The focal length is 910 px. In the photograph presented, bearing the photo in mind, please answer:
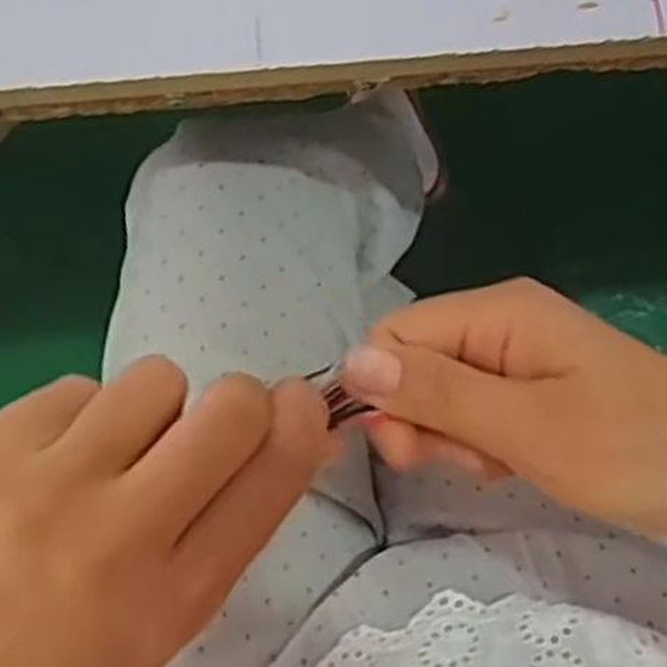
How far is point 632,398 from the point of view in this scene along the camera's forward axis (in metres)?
0.268

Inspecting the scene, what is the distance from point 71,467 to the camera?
24.0 centimetres

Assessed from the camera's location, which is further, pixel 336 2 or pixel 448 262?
pixel 448 262

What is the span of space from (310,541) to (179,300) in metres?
0.149

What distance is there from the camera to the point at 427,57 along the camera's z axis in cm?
41.0

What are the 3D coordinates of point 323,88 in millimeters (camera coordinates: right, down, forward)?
(-5, -118, 429)

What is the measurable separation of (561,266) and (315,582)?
870 millimetres

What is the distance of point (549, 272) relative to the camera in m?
1.299

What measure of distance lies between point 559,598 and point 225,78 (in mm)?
303

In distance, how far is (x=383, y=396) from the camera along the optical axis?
10.96 inches

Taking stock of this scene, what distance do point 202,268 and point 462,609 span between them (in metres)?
0.224

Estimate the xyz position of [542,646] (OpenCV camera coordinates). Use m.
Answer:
(0.097, 0.142, 0.445)

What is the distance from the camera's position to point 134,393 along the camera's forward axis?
247mm

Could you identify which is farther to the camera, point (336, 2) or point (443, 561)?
point (336, 2)

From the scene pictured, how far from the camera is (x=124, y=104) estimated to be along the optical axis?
17.25 inches

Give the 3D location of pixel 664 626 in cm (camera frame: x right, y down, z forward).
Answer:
(15.8, 13.7, 45.3)

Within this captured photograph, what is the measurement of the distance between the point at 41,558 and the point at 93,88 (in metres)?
0.263

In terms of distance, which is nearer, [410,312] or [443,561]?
[410,312]

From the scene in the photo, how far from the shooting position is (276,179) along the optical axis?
0.540 metres

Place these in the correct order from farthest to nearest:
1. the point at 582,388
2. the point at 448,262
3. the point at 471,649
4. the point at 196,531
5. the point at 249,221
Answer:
the point at 448,262 > the point at 249,221 > the point at 471,649 > the point at 582,388 > the point at 196,531

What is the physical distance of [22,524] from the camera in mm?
237

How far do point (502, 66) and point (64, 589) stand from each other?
0.290 meters

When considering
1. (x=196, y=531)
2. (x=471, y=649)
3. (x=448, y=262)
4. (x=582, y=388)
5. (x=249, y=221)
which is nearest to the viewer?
(x=196, y=531)
